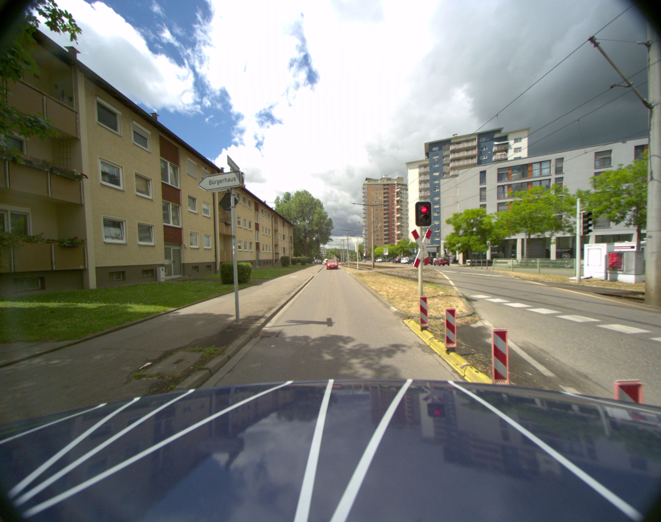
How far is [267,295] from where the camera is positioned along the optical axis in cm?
1057

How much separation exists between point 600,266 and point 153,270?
24.6 metres

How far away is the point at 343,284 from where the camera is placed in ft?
50.4

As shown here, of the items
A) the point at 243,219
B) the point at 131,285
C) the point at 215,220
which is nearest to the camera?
the point at 131,285

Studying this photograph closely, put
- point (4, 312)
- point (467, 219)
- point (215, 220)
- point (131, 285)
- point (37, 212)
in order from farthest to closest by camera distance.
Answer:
point (467, 219) → point (215, 220) → point (131, 285) → point (37, 212) → point (4, 312)

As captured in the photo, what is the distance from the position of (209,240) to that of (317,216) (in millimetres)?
44498

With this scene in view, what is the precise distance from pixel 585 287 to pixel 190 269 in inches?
931

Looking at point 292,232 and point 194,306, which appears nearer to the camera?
point 194,306

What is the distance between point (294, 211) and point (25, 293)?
5961 centimetres

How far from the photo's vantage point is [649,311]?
6.17m

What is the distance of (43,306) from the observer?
6865 millimetres

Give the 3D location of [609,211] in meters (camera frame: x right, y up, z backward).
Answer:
(16.73, 3.13, -13.97)

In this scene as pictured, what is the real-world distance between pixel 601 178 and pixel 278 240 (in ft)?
129

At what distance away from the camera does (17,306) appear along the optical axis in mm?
6631

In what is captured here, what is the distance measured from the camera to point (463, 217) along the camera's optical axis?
99.7 feet

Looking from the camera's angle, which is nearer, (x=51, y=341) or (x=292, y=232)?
(x=51, y=341)

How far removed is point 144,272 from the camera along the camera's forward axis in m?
13.5

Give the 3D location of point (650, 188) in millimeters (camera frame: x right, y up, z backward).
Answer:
(8437, 1977, -6154)

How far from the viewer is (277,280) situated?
56.2ft

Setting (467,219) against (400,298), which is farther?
(467,219)

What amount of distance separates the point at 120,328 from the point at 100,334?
13.7 inches

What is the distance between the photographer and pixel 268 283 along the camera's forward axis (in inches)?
603

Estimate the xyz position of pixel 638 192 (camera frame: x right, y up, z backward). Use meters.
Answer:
(17.68, 4.12, -13.37)
